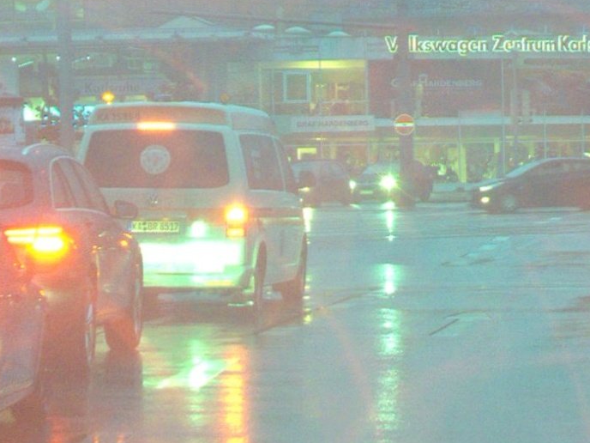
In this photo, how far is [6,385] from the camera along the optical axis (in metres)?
14.5

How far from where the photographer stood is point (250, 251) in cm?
2862

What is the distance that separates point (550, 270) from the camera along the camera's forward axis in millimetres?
19457

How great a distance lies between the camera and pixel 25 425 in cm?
1448

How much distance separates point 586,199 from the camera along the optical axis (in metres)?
19.4

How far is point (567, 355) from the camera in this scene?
19.5 metres

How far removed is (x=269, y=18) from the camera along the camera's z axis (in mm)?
39486

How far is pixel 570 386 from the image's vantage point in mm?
19464
